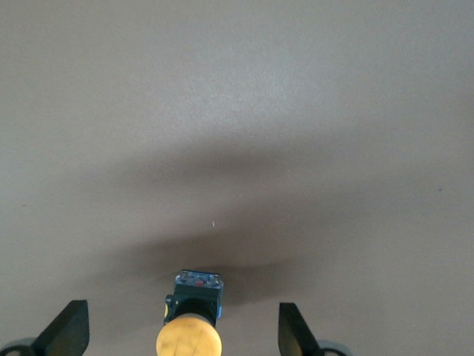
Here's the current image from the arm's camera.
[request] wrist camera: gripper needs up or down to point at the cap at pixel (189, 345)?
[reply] down
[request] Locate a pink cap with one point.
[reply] no pink cap visible
